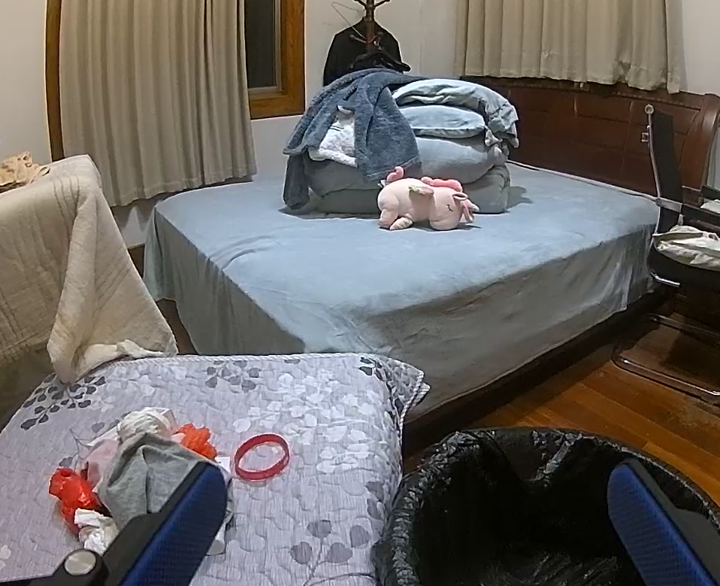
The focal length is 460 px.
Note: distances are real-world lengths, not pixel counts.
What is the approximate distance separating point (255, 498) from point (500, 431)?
267 millimetres

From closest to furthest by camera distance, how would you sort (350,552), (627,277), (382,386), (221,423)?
(350,552) → (221,423) → (382,386) → (627,277)

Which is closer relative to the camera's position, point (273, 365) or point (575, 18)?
point (273, 365)

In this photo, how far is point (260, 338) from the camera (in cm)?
106.3

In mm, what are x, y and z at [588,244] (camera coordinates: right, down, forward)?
(716, -168, 1325)

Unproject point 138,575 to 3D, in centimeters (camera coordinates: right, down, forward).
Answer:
(-4.7, 5.4, 7.2)

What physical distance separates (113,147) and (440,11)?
7.589 feet

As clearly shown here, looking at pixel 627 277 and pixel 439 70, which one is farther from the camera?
pixel 439 70

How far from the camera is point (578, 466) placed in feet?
1.436

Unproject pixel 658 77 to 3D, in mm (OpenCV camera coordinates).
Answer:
(1443, -1144, 1776)

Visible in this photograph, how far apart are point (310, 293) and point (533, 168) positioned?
74.36 inches

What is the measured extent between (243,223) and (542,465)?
1.350 m

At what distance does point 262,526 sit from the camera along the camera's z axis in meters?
0.394

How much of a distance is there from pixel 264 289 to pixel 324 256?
0.191m

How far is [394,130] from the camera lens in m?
1.533

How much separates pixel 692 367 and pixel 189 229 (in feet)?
6.402

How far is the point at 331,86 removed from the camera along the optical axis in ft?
5.300

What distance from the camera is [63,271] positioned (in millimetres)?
682

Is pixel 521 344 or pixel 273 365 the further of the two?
pixel 521 344

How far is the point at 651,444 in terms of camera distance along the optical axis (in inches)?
41.81

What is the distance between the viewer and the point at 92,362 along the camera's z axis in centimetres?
66.2

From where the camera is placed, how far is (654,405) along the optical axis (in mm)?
1215

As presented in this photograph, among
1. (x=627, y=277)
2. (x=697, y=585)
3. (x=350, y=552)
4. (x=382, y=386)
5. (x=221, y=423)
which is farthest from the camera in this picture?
(x=627, y=277)
